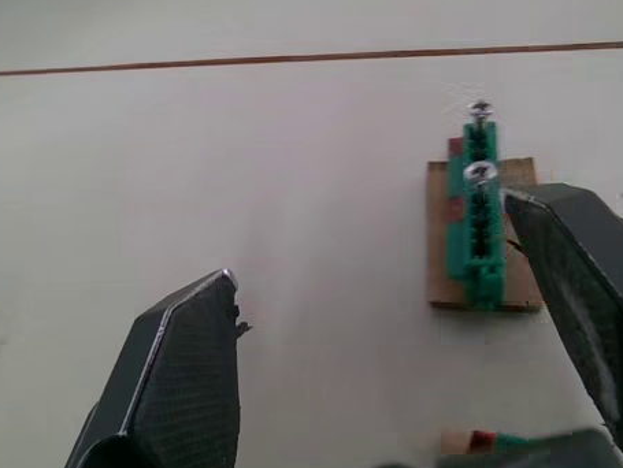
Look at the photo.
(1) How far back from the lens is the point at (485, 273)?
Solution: 0.111 metres.
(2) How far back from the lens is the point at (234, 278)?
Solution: 0.121 metres.
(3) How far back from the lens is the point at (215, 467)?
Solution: 0.080 metres.
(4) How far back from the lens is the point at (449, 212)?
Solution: 0.124 metres.
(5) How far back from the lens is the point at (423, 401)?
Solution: 0.102 metres.
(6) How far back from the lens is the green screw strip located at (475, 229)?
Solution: 0.115 metres.
